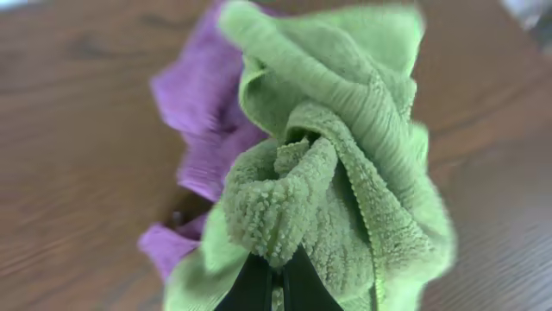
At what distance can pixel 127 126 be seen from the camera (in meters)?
0.269

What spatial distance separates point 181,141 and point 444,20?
1.044 feet

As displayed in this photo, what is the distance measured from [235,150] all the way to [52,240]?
18.5 centimetres

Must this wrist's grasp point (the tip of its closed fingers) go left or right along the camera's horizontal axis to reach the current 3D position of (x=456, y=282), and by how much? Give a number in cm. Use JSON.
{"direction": "right", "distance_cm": 15.9}

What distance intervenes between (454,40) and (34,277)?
46.8cm

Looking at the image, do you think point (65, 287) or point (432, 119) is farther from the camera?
point (432, 119)

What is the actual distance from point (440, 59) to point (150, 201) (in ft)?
1.079

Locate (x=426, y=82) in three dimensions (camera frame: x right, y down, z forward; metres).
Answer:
(0.161, -0.075, 0.292)

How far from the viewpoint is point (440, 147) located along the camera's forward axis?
273mm

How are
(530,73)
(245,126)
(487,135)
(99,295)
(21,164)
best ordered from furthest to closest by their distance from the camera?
(530,73) → (487,135) → (21,164) → (99,295) → (245,126)

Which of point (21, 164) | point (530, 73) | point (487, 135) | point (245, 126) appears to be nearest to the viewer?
point (245, 126)

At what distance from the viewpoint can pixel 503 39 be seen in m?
0.310

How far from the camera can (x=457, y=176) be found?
26.5 centimetres

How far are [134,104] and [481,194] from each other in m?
0.345

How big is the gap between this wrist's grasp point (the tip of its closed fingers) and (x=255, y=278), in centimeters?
3.1

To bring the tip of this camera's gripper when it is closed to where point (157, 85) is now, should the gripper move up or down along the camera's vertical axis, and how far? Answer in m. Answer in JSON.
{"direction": "up", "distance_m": 0.096}

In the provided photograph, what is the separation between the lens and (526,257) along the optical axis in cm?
24.7

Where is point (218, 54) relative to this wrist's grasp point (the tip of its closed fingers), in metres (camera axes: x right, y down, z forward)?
(-0.045, -0.116, 0.133)

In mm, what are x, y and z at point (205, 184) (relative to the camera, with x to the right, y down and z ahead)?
(-47, 21, 196)

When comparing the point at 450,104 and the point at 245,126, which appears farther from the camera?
the point at 450,104

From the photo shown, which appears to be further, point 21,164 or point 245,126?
point 21,164

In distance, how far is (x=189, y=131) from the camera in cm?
22.4

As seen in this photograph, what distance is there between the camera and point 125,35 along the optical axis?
297mm

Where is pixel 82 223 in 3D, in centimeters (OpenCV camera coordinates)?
(-16.8, 6.1, 24.4)

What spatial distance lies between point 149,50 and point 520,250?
0.405 meters

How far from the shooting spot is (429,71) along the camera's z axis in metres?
0.296

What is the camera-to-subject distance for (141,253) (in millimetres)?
238
